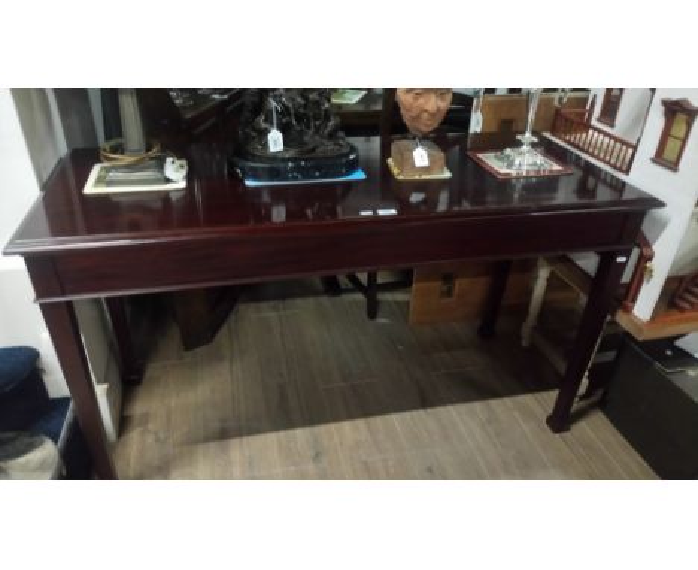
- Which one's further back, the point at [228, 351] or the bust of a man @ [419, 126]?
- Given the point at [228, 351] and the bust of a man @ [419, 126], the farther one from the lens is the point at [228, 351].
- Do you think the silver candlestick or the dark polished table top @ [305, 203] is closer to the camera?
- When the silver candlestick and the dark polished table top @ [305, 203] are compared by distance to the camera, the closer is the dark polished table top.
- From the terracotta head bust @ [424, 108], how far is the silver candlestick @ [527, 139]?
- The actual distance between the terracotta head bust @ [424, 108] and the silver candlestick @ [527, 139] is close to 1.1 feet.
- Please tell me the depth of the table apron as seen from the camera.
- The depth at the table apron is 5.2 feet.
